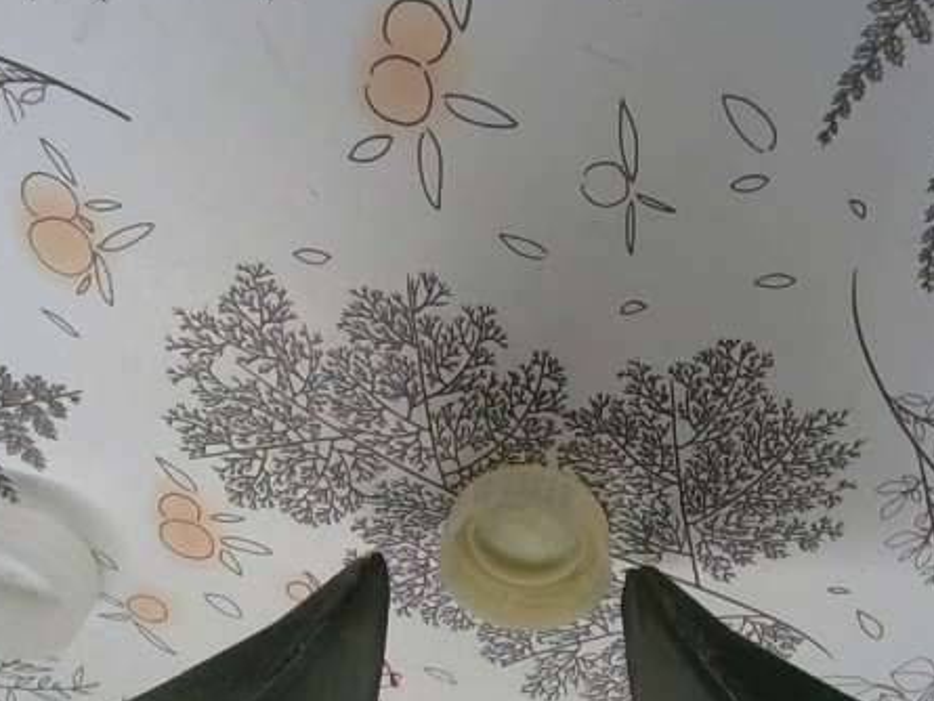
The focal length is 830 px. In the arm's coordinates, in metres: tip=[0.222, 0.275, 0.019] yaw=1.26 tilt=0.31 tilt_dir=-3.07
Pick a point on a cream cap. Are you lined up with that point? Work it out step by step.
Cream cap: pixel (525, 540)
Spot straight below the gripper: (502, 577)
Offset right in the image ≈ 0.005 m
Offset up in the image ≈ 0.008 m
Image right, in the arm's axes = (cos(yaw), sin(yaw)) = (cos(1.26), sin(1.26)) = (0.306, 0.952)
Image up, in the arm's axes = (-sin(yaw), cos(yaw)) = (-0.952, 0.306)
Move = offset right × image right + offset up × image up = 0.005 × (0.306, 0.952) + 0.008 × (-0.952, 0.306) = (-0.006, 0.007) m
Goal = tip + move = (0.222, 0.275) + (-0.006, 0.007) = (0.216, 0.282) m
Length of the move = √((-0.006)² + 0.007²) = 0.009 m
Lined up (within 0.02 m)? 0.009 < 0.02, so yes
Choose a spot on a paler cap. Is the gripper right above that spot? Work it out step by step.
Paler cap: pixel (5, 578)
Spot straight below the gripper: (502, 577)
Offset right in the image ≈ -0.100 m
Offset up in the image ≈ -0.011 m
Image right, in the arm's axes = (cos(yaw), sin(yaw)) = (cos(1.26), sin(1.26)) = (0.306, 0.952)
Image up, in the arm's axes = (-sin(yaw), cos(yaw)) = (-0.952, 0.306)
Move = offset right × image right + offset up × image up = -0.100 × (0.306, 0.952) + (-0.011) × (-0.952, 0.306) = (-0.020, -0.099) m
Goal = tip + move = (0.222, 0.275) + (-0.020, -0.099) = (0.202, 0.176) m
Length of the move = √((-0.020)² + (-0.099)²) = 0.101 m
Lined up (within 0.02 m)? 0.101 ≥ 0.02, so no
